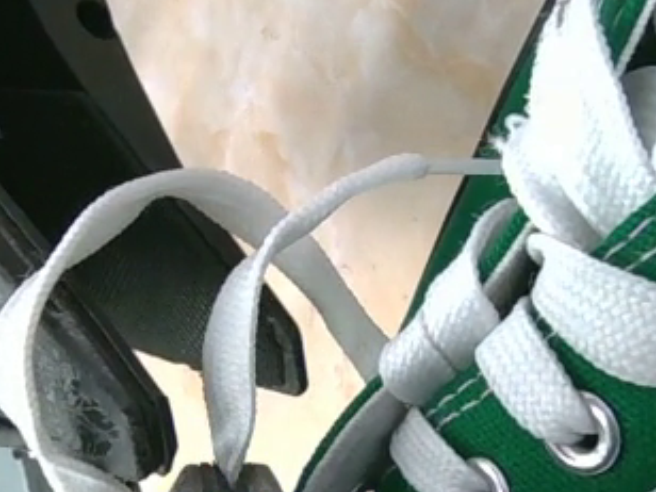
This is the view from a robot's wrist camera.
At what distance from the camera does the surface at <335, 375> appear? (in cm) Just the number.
25
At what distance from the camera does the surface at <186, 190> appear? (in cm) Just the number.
14
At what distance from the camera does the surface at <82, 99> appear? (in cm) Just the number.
17
